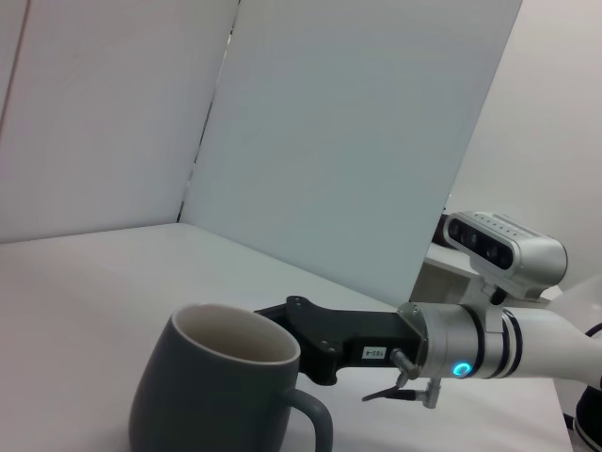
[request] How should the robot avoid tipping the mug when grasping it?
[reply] It should grip the mug firmly by its body or handle and keep it upright.
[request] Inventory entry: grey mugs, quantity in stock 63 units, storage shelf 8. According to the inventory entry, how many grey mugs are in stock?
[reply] 63 units
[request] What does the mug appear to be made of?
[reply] The mug appears to be made of ceramic.
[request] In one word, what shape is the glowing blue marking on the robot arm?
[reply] Ring
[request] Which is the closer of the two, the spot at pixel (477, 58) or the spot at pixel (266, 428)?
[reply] the spot at pixel (266, 428)
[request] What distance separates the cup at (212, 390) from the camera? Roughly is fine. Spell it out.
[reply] twelve inches
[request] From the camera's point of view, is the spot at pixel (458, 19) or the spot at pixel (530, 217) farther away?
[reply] the spot at pixel (530, 217)
